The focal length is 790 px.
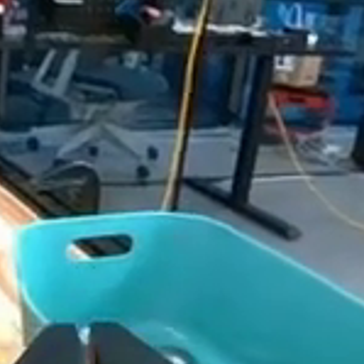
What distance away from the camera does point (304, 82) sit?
5.058 meters

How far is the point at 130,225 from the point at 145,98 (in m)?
3.799

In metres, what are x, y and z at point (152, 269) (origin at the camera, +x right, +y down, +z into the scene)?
(-0.020, 0.056, 0.513)

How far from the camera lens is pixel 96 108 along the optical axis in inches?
162.54

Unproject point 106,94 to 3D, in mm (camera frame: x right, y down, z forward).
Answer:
(-407, -456, 4181)

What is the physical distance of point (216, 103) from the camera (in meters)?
4.006

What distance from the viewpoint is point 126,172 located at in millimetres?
3848

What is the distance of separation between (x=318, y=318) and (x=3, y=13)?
85.02 inches

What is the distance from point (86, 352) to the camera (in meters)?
0.092

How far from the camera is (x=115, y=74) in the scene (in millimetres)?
4198

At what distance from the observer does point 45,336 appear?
97 millimetres

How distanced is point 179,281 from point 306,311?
94 mm

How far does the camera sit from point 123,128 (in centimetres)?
416.5

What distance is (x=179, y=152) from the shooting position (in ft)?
9.377

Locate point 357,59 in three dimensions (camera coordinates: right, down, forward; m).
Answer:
(1.095, -0.785, 5.561)
